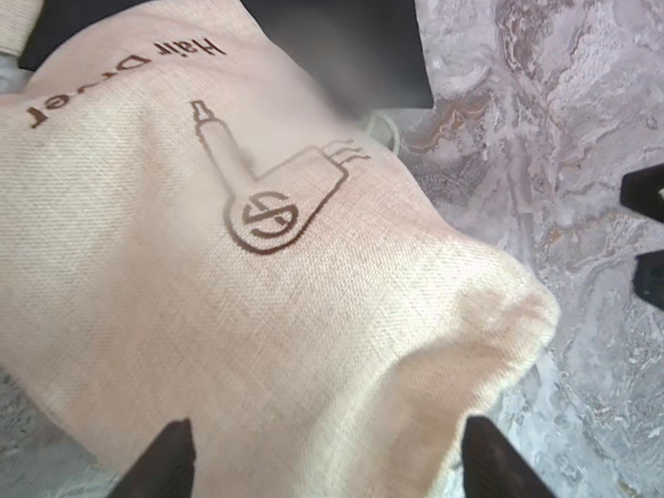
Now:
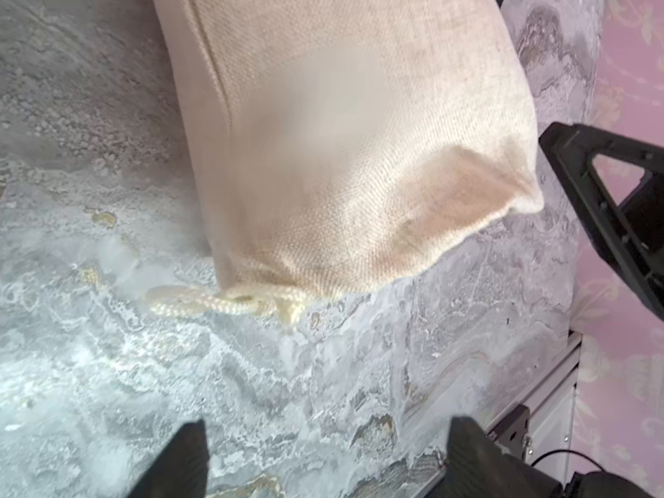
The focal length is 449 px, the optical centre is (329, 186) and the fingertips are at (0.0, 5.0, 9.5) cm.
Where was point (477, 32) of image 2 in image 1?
[327, 275]
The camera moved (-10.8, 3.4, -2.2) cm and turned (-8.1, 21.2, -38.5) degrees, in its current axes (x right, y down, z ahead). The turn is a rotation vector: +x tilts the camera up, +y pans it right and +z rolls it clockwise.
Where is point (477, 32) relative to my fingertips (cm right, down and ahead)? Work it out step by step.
Match in image 1: (327, 275)
Lens distortion: small
Without the rotation = (327, 275) rotated by (8.1, -21.2, 38.5) degrees = (127, 140)
Shift in x = 127 − 477 = -350 px
Pixels from centre = 127 − 329 = -202 px
Depth = (focal length × move right − pixels from centre × move ahead) ÷ shift = (449 × (-10.8) − (-202) × (-2.2)) ÷ (-350) = (-4849.2 − 444.4) ÷ (-350) = -5293.6 ÷ (-350) = 15.1 cm
Right of the camera ≈ 5.0 cm
Down from the camera ≈ -4.8 cm
From the fingertips = (right, down, depth) − fingertips = (5.0, -4.8, 15.1) − (0.0, 5.0, 9.5) = (5.0, -9.8, 5.6) cm
Between the fingers? no
